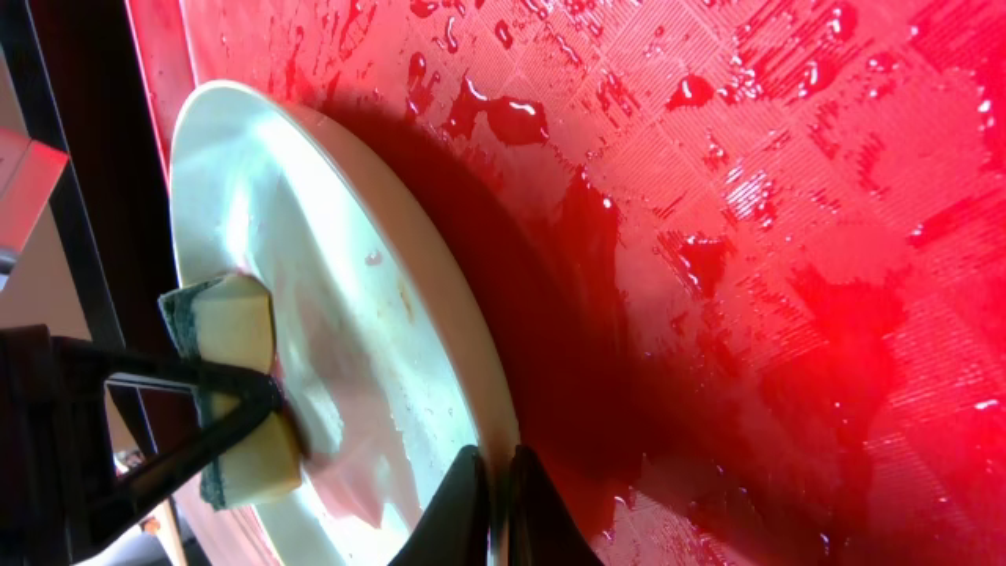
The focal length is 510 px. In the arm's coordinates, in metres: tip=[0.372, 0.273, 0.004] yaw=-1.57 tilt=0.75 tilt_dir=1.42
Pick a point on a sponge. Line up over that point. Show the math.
Sponge: at (217, 312)
Spot straight below the gripper: (543, 436)
Gap right in the picture ≈ -0.137 m
Gap up in the picture ≈ -0.007 m, ignoring height (the point only appears above the landing spot because of the viewpoint)
Picture right, in the arm's axes = (cos(yaw), sin(yaw)) = (cos(-1.57), sin(-1.57)) = (0.001, -1.000)
Picture up, in the arm's axes = (-sin(yaw), cos(yaw)) = (1.000, 0.001)
Move = gap right × picture right + gap up × picture up = -0.137 × (0.001, -1.000) + (-0.007) × (1.000, 0.001) = (-0.007, 0.137) m
New position = tip + move = (0.372, 0.273) + (-0.007, 0.137) = (0.365, 0.410) m
Distance to move = √((-0.007)² + 0.137²) = 0.137 m
Already lined up (within 0.02 m)? 0.137 ≥ 0.02, so no
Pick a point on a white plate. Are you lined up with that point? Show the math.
White plate: at (294, 211)
Spot straight below the gripper: (543, 436)
Gap right in the picture ≈ -0.089 m
Gap up in the picture ≈ 0.035 m
Picture right, in the arm's axes = (cos(yaw), sin(yaw)) = (cos(-1.57), sin(-1.57)) = (0.001, -1.000)
Picture up, in the arm's axes = (-sin(yaw), cos(yaw)) = (1.000, 0.001)
Move = gap right × picture right + gap up × picture up = -0.089 × (0.001, -1.000) + 0.035 × (1.000, 0.001) = (0.035, 0.089) m
New position = tip + move = (0.372, 0.273) + (0.035, 0.089) = (0.407, 0.362) m
Distance to move = √(0.035² + 0.089²) = 0.096 m
Lined up (within 0.02 m)? 0.096 ≥ 0.02, so no
